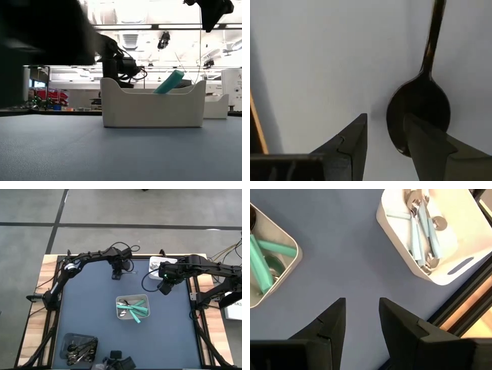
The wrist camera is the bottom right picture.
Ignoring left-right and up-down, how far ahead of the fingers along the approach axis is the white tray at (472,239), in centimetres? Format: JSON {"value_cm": 23.2}
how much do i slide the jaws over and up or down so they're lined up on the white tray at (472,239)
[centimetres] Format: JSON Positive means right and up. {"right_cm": 23.0, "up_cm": 1.7}
